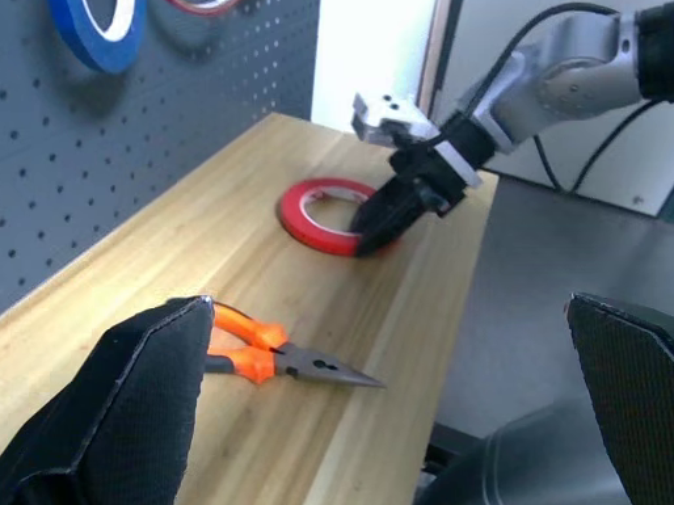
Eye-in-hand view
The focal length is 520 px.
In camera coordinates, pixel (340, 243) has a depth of 45.3 centimetres.
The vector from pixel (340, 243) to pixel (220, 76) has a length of 21.4 centimetres.
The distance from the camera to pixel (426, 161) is 41.3 centimetres.
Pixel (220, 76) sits 51.6 centimetres from the camera.
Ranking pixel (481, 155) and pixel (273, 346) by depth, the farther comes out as pixel (481, 155).
